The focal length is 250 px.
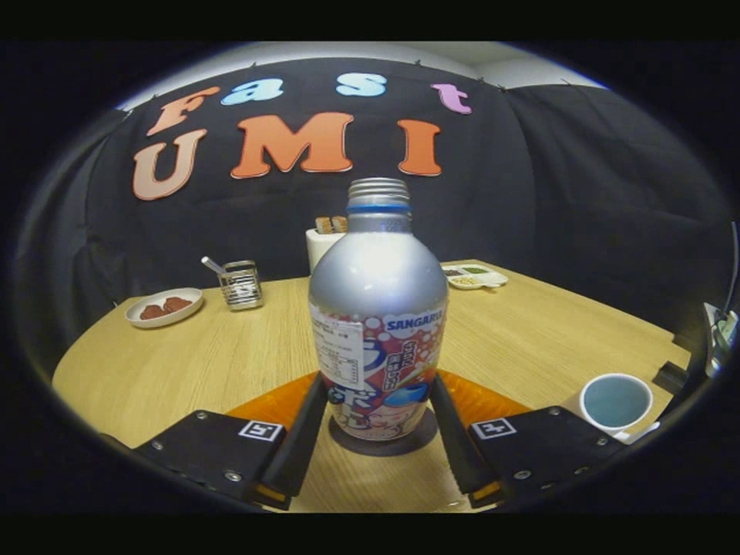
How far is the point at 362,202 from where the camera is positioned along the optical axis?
10.3 cm

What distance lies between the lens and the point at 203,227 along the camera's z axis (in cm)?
60.8

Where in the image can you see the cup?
(615, 402)

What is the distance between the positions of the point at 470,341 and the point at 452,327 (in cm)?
4.4

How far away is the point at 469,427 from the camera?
0.233 ft

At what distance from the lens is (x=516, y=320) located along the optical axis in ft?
1.170

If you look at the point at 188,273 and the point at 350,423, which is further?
the point at 188,273

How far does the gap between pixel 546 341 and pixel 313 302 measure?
0.337 m

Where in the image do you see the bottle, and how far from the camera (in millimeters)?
[377, 324], 93 millimeters

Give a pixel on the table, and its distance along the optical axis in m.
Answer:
(194, 362), 0.271 m

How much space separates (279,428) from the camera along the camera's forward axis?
73 mm

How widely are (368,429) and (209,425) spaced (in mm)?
89

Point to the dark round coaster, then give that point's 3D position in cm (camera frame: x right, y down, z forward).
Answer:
(379, 445), at (0.7, 14.3, 14.8)

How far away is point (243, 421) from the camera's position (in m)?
0.073

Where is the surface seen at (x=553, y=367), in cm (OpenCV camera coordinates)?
(22.0, 12.0, 22.6)

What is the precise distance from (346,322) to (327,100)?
0.772 metres

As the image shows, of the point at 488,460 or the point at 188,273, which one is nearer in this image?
the point at 488,460

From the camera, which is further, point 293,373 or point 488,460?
point 293,373

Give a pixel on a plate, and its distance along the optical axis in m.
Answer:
(164,307), 0.421 m

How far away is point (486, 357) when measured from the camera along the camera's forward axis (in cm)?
27.0

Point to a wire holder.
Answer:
(240, 285)

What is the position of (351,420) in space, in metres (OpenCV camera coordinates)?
(-0.011, 0.092, 0.120)

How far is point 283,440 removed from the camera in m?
0.069
